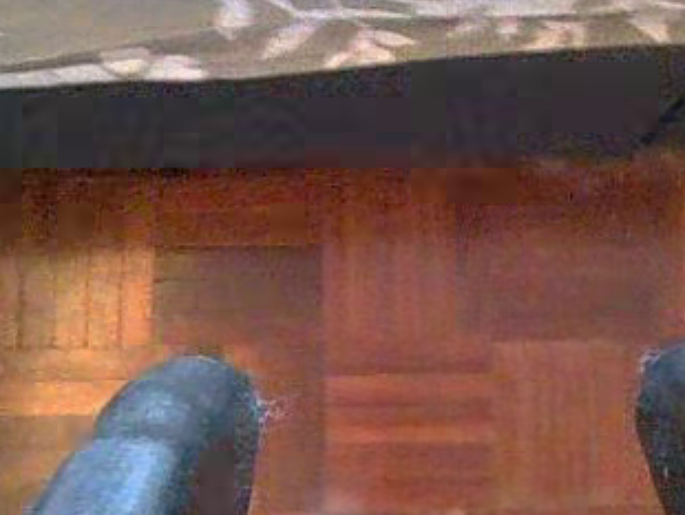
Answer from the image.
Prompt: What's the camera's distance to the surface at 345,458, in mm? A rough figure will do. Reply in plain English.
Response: 691 mm, roughly.

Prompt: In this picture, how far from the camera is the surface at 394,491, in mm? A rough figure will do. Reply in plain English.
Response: That's 687 mm.

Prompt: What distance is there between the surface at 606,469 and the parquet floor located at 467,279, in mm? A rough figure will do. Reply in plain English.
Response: Looks like 187 mm.

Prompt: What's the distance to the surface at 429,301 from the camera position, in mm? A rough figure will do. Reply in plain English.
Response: Its depth is about 698 mm.

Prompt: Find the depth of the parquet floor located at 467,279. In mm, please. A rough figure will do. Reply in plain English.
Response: It's roughly 695 mm from the lens.

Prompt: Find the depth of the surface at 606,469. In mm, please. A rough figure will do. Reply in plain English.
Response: The surface at 606,469 sits about 673 mm away.

